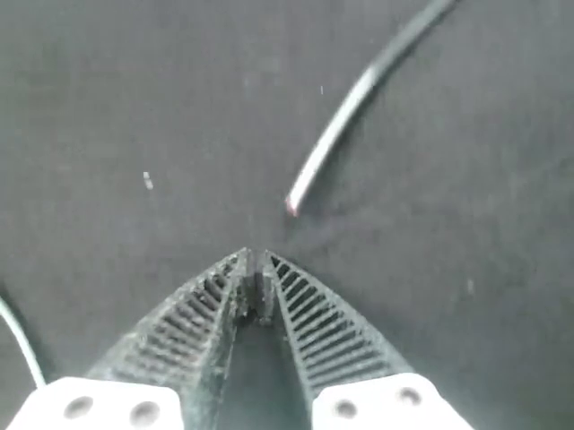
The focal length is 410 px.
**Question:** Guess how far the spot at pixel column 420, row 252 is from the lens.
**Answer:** 119 millimetres

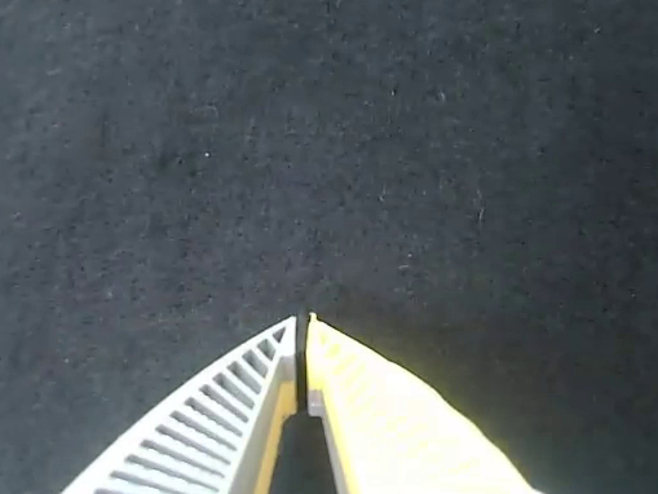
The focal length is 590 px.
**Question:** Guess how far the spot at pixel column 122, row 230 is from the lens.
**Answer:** 146 millimetres

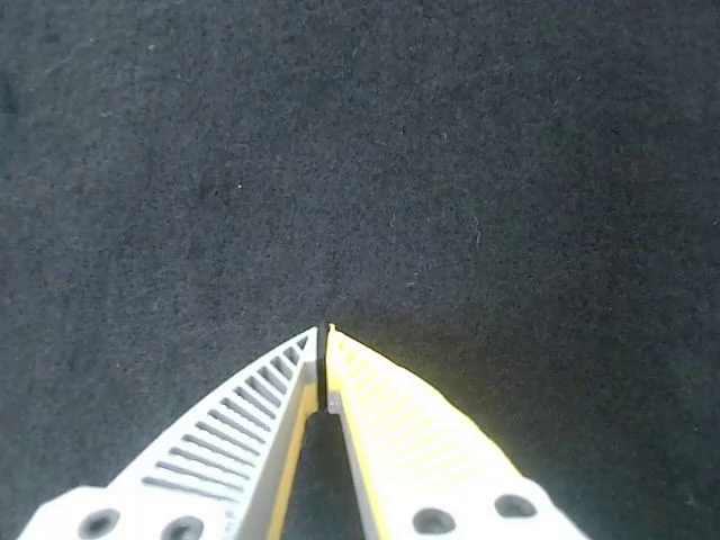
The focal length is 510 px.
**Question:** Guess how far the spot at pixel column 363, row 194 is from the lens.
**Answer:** 150 millimetres

